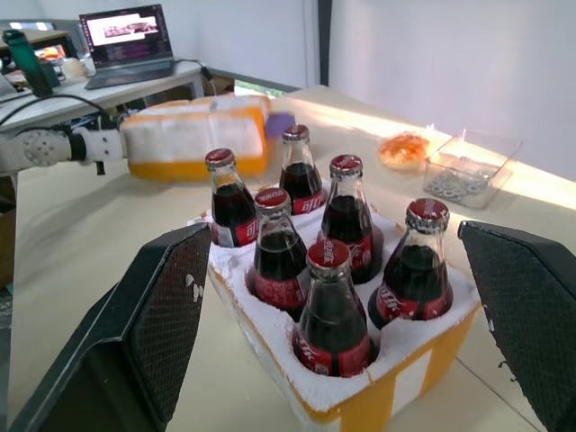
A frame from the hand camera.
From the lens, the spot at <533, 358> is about 7.0cm away.
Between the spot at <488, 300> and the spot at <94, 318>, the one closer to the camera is the spot at <94, 318>.
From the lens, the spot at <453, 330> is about 26.3cm away.
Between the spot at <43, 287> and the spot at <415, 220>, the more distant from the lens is the spot at <43, 287>.
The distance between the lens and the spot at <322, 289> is 21.6cm.
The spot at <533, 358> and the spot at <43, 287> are 54.3cm apart.
